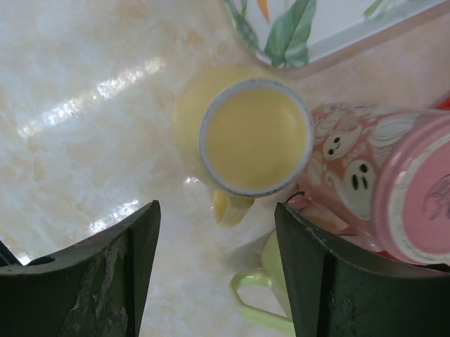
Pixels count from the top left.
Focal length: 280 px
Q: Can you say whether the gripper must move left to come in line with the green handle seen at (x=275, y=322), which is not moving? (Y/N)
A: N
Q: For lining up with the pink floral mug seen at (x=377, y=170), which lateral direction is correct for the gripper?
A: right
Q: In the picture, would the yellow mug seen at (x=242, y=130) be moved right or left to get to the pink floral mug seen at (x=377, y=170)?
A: right
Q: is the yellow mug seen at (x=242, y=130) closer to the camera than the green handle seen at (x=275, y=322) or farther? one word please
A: closer
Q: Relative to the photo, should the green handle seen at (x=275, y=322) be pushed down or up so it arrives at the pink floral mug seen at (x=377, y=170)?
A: up
